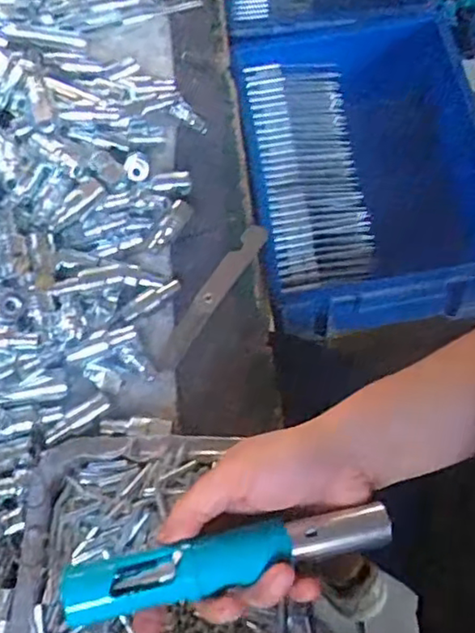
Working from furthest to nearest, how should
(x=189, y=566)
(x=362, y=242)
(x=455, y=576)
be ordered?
(x=362, y=242)
(x=455, y=576)
(x=189, y=566)

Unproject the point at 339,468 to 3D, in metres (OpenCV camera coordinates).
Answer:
(0.059, 0.088, 0.368)

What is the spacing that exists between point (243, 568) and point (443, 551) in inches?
14.93

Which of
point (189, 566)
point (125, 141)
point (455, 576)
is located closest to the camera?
point (189, 566)

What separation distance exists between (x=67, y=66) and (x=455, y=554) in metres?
0.603

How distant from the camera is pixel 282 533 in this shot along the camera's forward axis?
1.140ft

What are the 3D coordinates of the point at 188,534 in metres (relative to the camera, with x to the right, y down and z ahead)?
(-0.027, 0.117, 0.345)

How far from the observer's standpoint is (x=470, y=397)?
41.2 cm

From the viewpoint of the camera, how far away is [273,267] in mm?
795

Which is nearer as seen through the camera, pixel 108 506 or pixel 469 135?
pixel 108 506

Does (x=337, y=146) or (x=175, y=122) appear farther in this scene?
(x=337, y=146)

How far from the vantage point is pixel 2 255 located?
18.17 inches

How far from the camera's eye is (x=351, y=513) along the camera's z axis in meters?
0.359

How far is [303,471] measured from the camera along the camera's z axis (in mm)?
361

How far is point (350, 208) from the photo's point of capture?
836 mm

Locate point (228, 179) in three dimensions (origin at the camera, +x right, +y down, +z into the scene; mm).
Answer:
(-8, -121, 557)

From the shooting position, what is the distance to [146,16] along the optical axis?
0.622 metres

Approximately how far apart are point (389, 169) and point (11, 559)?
66.9cm

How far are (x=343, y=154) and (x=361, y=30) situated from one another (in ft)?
0.542

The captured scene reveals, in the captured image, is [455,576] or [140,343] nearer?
[140,343]

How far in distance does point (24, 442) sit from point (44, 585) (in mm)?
101

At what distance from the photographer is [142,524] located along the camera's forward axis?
0.420m

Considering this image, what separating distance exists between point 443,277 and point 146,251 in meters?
0.343
